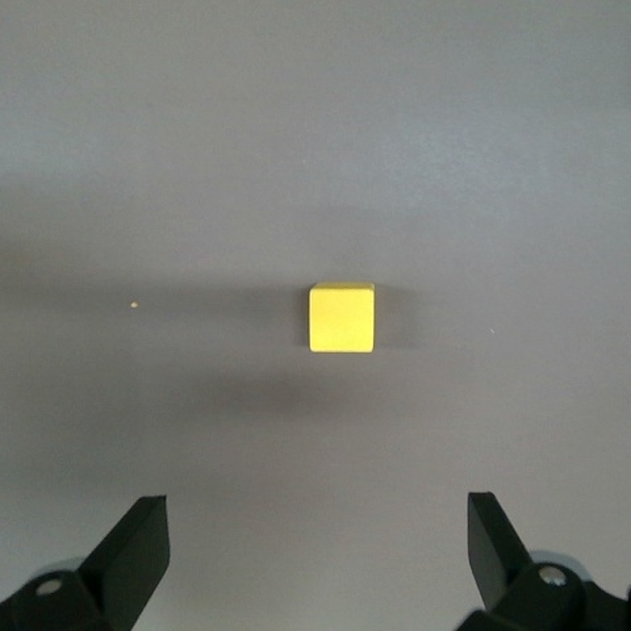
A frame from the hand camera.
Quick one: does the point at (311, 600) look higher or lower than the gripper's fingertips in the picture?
lower
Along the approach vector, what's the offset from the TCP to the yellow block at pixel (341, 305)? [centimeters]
24.5 cm
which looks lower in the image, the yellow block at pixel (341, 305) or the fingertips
the fingertips
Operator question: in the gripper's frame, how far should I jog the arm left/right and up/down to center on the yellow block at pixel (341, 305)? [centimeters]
right by 0.5 cm / up by 4.1 cm
